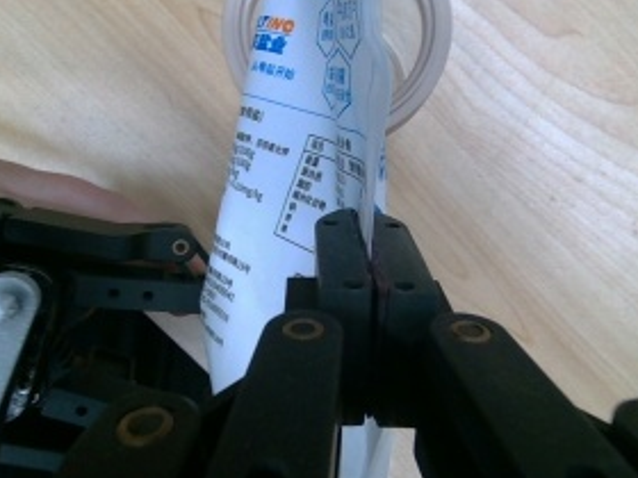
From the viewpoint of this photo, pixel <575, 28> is 25.6 cm away.
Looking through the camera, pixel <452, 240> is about 26.4 cm away.
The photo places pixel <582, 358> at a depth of 26.7 cm.
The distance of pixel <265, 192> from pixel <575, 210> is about 19.2 cm.
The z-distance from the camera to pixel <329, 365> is 6.6 cm.
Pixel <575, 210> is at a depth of 26.2 cm.
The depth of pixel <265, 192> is 14.5 cm.
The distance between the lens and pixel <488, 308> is 26.6 cm.
